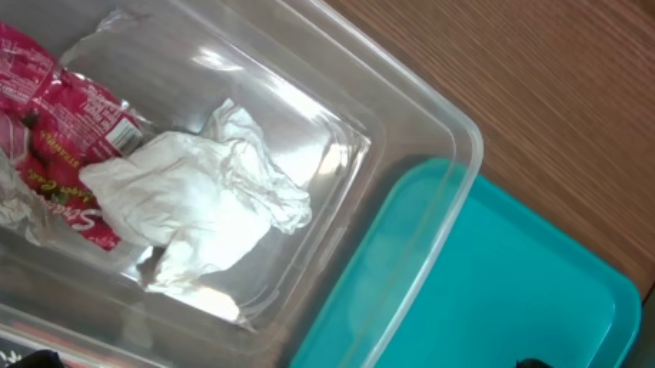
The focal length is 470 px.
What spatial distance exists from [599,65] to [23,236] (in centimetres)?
45.1

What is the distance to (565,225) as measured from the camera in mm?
421

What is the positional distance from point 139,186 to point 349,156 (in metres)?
0.148

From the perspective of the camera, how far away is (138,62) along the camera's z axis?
26.9cm

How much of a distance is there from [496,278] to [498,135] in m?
0.119

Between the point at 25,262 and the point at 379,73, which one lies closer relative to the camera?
the point at 25,262

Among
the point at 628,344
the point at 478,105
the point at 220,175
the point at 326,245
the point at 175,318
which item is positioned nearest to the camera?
the point at 220,175

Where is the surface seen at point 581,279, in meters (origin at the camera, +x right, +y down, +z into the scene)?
(0.229, 0.087, 0.433)

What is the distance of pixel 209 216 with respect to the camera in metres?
0.262

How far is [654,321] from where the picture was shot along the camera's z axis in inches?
17.91

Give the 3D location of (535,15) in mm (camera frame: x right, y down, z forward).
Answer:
(160, -130, 380)

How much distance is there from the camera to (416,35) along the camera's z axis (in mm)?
344

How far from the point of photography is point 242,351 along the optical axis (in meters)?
0.321

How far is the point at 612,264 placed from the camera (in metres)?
0.449

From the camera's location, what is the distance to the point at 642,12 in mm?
421

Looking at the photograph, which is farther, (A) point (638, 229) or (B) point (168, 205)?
(A) point (638, 229)

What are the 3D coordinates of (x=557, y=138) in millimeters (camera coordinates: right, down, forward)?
(190, -37, 405)

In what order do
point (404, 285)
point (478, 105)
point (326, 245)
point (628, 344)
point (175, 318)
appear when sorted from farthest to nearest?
point (628, 344) → point (478, 105) → point (326, 245) → point (175, 318) → point (404, 285)

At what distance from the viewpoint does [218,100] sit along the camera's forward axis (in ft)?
0.960

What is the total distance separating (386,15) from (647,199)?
1.029 ft

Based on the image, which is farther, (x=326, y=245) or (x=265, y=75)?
(x=326, y=245)

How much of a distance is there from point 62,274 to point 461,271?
294 millimetres

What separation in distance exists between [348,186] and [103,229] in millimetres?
167
